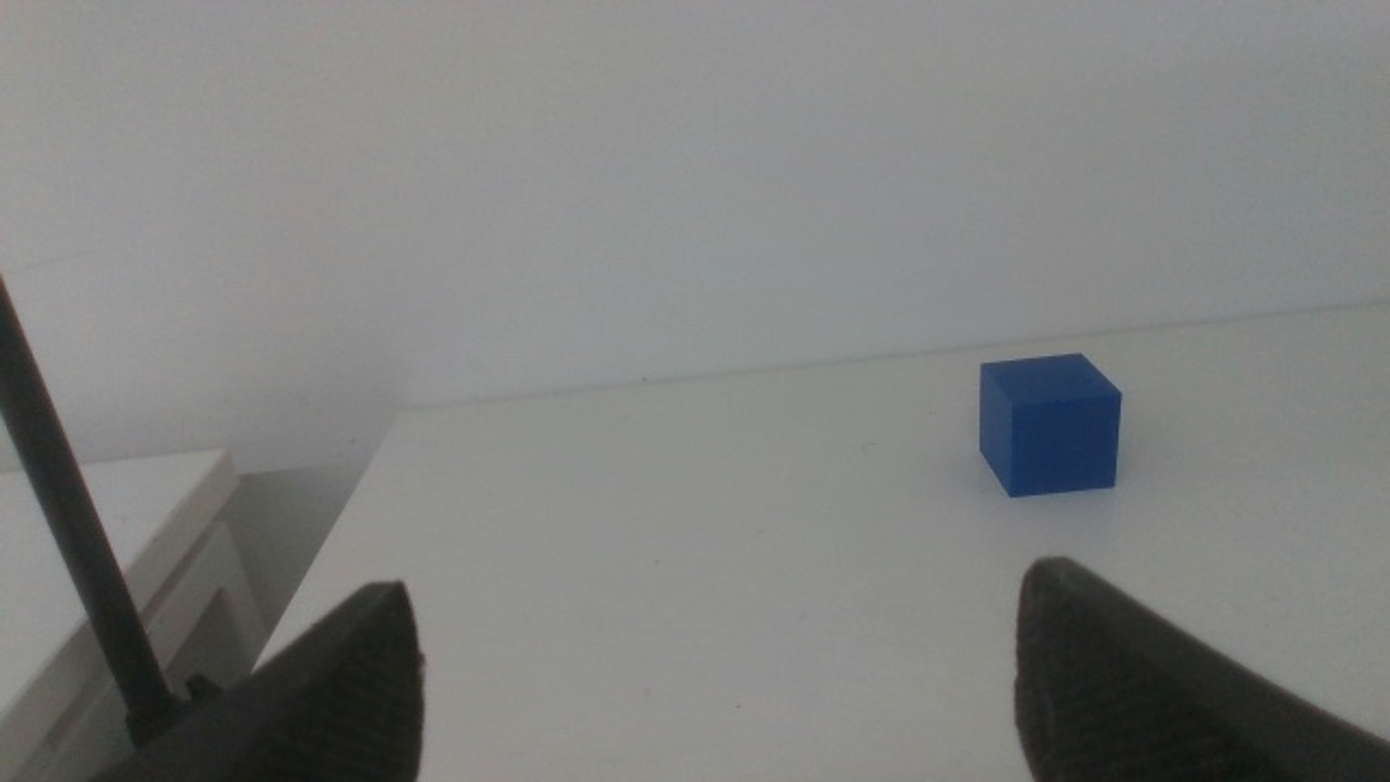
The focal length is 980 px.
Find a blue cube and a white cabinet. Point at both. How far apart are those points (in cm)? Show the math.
Blue cube: pixel (1050, 424), depth ~ 46.1 cm
White cabinet: pixel (131, 541), depth ~ 52.3 cm
Gap across the image ~ 46.8 cm
Depth gap = 52.3 - 46.1 = 6.2 cm
Distance = sqrt(gap across the image**2 + depth gap**2) = sqrt(46.8**2 + 6.2**2) = 47.2 cm
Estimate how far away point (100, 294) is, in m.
0.614
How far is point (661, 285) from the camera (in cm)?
62.3
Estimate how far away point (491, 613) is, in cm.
44.4
